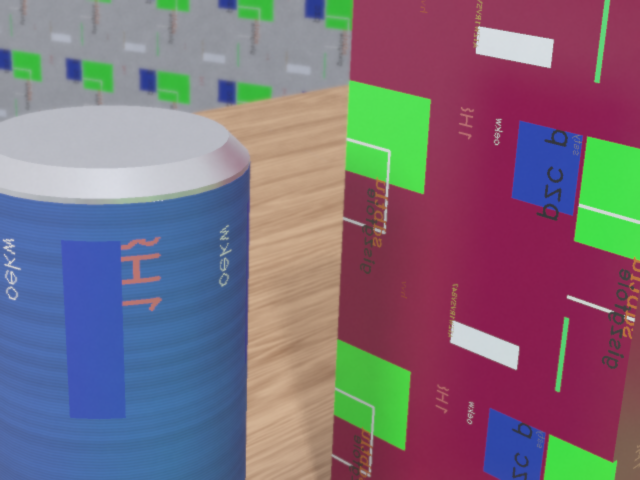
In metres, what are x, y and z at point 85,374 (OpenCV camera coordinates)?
(-0.041, 0.024, 0.191)

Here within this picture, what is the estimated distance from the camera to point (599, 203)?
22.4cm

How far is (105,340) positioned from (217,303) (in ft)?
0.072

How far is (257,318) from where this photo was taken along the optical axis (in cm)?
44.8

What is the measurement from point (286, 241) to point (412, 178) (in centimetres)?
27.8

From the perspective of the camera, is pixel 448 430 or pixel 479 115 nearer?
pixel 479 115

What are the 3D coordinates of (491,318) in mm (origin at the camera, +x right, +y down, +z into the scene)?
(40, 18, 252)

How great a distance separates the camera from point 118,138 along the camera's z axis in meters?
0.200

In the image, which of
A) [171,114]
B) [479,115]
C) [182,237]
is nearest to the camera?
[182,237]

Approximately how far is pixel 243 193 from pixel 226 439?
0.049 meters

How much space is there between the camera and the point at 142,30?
2952 millimetres

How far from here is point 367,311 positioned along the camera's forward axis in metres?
0.280

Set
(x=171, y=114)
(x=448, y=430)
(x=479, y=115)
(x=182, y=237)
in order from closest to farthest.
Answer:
(x=182, y=237)
(x=171, y=114)
(x=479, y=115)
(x=448, y=430)

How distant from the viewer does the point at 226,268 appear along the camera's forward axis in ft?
0.652

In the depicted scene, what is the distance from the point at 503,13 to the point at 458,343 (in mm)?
79

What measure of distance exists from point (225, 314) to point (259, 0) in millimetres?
2651

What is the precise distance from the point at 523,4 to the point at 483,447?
0.347 ft

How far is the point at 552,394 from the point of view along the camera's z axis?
24.4 centimetres

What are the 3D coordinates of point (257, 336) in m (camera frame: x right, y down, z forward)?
(-0.025, 0.038, 0.432)

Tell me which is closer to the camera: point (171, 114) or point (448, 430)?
point (171, 114)

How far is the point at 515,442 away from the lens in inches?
10.04

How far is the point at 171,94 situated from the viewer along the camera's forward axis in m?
2.975

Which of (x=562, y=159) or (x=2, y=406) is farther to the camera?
(x=562, y=159)
